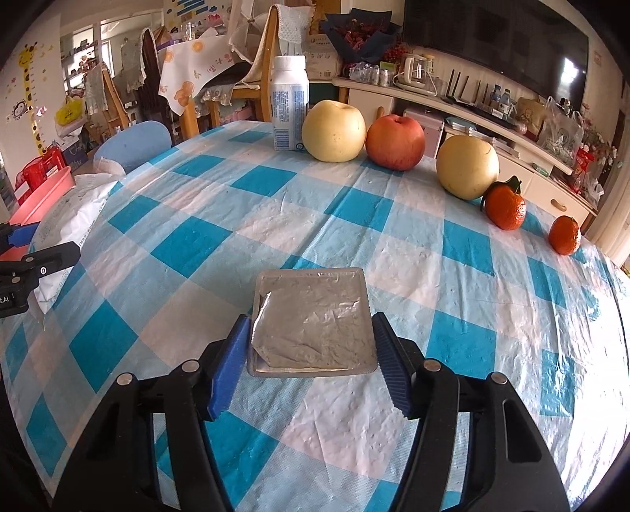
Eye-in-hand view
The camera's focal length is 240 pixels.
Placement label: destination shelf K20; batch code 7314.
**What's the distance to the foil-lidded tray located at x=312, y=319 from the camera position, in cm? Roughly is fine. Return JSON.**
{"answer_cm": 12}

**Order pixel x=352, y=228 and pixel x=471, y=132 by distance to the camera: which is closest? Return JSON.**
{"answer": "pixel x=352, y=228"}

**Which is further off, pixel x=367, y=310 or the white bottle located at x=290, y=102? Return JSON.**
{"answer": "white bottle located at x=290, y=102"}

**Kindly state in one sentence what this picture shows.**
The picture shows a gripper holding a square, silver-topped container over a checked tablecloth in a home, with fruit and a white bottle further back.

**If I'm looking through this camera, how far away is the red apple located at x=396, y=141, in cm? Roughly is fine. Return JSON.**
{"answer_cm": 25}

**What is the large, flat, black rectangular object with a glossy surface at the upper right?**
A television screen.

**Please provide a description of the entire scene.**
A gripper with two dark fingers holds a shallow square container with a silvery top above a table covered in a blue-and-white checked cloth. A white bottle and several round fruits in yellow, red and orange stand along the far side of the table, and part of another dark gripper is beside a white packet at the left. Behind the table are chairs, a cabinet crowded with household items and a large black screen.

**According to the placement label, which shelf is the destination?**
The destination is shelf K20.

